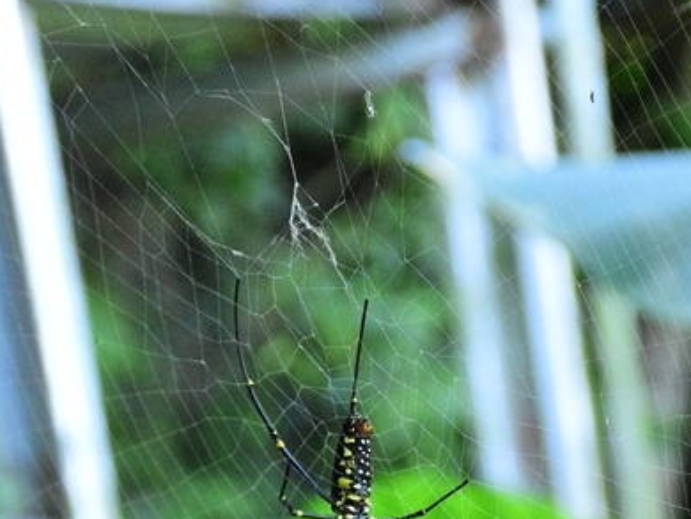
**Set the gripper width for the metal pole at (475, 282): how wide is it?**
That'd be about 0.05 metres.

